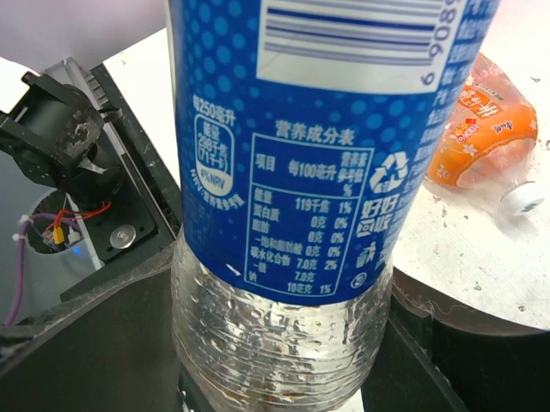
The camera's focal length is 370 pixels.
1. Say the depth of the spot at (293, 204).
Approx. 6.1 centimetres.
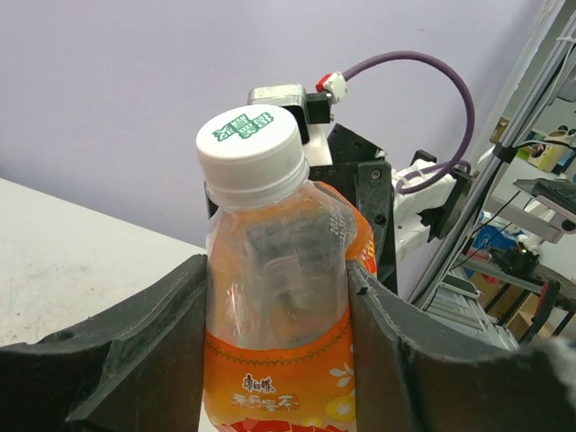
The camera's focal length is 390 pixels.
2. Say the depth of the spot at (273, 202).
Approx. 11.5 centimetres.
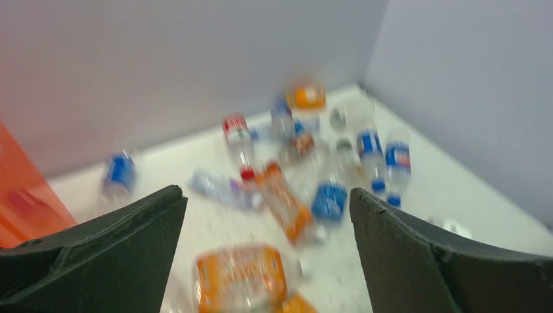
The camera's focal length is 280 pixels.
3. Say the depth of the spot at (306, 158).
Approx. 69.5 centimetres.
